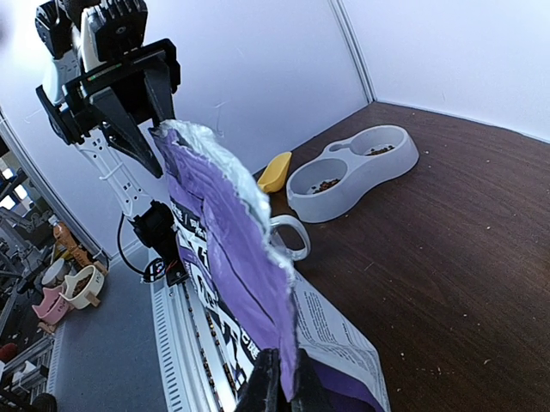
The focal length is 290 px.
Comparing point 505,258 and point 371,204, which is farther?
point 371,204

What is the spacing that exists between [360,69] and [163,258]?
826mm

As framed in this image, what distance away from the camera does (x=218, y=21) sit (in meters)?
0.670

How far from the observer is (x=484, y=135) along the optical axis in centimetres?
52.3

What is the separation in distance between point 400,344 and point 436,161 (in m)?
0.384

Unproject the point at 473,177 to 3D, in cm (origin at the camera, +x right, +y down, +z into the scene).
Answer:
(35.3, -4.9, 45.0)

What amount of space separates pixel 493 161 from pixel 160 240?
0.698 m

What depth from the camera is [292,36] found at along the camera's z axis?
0.767 metres

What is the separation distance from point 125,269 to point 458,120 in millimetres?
944

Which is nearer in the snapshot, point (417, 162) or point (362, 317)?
point (362, 317)

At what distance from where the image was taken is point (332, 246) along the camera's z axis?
478mm

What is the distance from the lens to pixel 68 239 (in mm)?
707

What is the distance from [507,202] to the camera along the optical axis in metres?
0.371

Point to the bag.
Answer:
(223, 232)

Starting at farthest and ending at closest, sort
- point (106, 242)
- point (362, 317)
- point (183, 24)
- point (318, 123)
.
point (318, 123)
point (106, 242)
point (183, 24)
point (362, 317)

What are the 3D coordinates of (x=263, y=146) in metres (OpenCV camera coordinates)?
(-0.047, -0.171, 0.855)

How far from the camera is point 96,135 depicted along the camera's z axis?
454mm

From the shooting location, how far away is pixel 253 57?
748mm
